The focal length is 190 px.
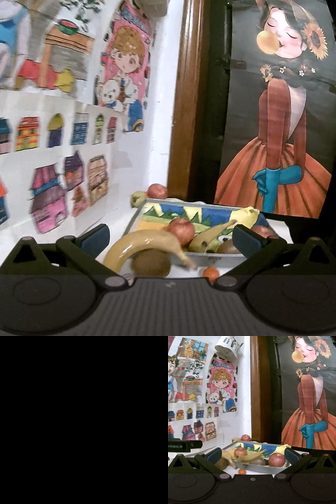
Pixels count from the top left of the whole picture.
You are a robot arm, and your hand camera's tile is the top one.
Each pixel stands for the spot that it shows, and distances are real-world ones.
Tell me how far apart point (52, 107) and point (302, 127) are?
921 mm

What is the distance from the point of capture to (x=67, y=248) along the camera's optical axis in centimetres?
7.9

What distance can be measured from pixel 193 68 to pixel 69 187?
0.54 m

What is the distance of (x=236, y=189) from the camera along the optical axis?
85.1 cm

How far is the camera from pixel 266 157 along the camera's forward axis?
783 mm

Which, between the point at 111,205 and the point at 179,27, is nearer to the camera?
the point at 111,205

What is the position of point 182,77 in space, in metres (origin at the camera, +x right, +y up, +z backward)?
(0.050, 0.316, -0.610)

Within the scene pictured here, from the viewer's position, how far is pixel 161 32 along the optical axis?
572 millimetres

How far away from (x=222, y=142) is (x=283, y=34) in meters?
0.67

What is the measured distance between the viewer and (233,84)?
2.500 feet

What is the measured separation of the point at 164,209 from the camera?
1.873ft

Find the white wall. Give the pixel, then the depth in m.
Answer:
(161, 108), 0.658 m

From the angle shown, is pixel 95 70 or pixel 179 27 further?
pixel 179 27

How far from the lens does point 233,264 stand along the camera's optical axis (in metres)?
0.33

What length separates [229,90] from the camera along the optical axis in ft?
2.53

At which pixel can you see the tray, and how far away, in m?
(133, 221), 0.453 m

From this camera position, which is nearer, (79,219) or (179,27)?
(79,219)

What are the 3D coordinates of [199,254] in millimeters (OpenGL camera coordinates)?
(58, -158, -324)

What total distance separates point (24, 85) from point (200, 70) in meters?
0.57
